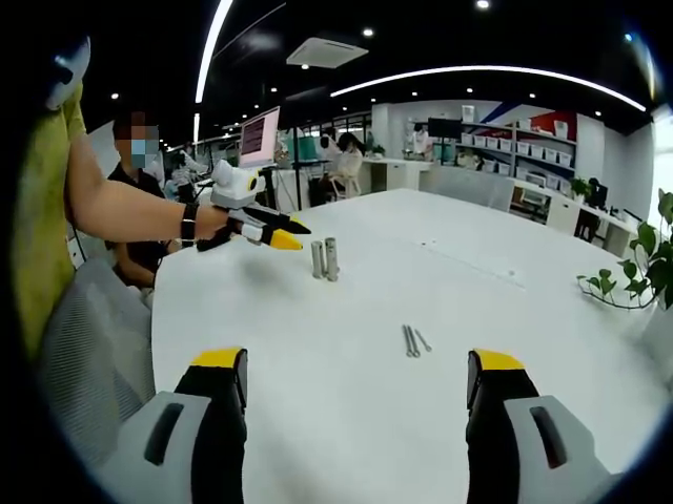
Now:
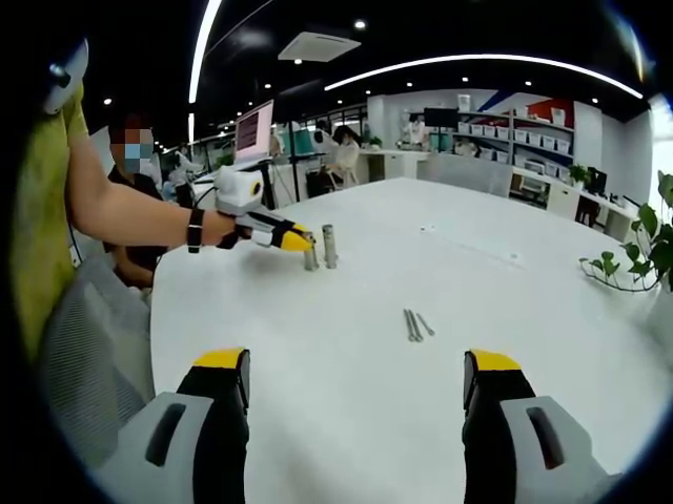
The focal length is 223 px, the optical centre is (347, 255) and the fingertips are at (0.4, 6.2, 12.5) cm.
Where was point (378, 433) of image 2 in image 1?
[374, 441]
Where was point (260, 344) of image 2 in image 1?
[258, 350]
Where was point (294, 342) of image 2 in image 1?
[294, 351]
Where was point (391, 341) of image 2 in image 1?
[389, 355]
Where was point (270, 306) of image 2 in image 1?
[270, 314]
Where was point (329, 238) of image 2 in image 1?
[331, 252]
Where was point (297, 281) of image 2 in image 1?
[297, 291]
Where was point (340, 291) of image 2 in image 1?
[339, 303]
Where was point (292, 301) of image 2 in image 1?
[293, 311]
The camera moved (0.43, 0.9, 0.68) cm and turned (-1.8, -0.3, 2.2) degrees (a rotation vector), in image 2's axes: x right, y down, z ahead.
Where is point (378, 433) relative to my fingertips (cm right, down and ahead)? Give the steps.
Match in image 1: (374, 441)
Lens distortion: too large to triangulate
Depth ≈ 14.2 cm
Right of the camera ≈ 2.5 cm
Down from the camera ≈ 14.9 cm
Offset = (right, down, depth) - fingertips = (2.5, 14.9, 14.2) - (0.4, 6.2, 12.5) = (2.1, 8.7, 1.7) cm
Between the fingers? no
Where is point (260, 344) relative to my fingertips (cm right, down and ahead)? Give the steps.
Match in image 1: (258, 350)
Lens distortion: too large to triangulate
Depth ≈ 23.7 cm
Right of the camera ≈ -10.5 cm
Down from the camera ≈ 10.7 cm
Offset = (right, down, depth) - fingertips = (-10.5, 10.7, 23.7) - (0.4, 6.2, 12.5) = (-10.9, 4.5, 11.2) cm
Between the fingers? no
